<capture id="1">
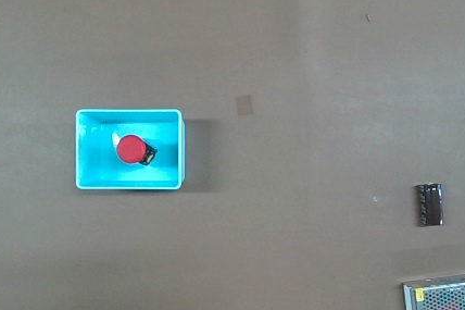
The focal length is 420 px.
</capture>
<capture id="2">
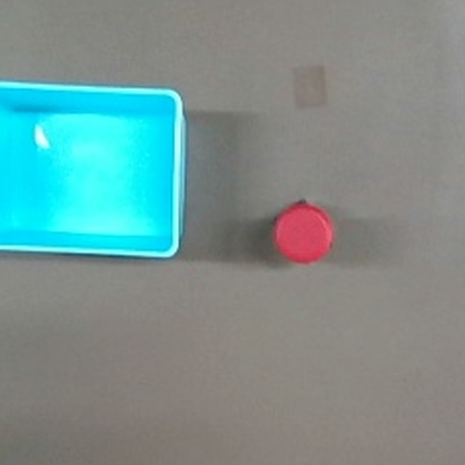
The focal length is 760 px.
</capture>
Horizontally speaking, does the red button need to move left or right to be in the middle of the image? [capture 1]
right
